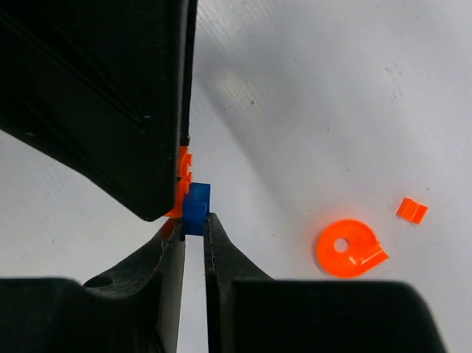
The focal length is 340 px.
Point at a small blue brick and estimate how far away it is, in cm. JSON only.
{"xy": [196, 203], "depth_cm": 13.3}
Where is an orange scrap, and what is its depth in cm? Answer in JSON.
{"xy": [412, 210], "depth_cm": 26.8}
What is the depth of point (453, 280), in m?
0.277
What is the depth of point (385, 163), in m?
0.270
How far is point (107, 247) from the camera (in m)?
0.284
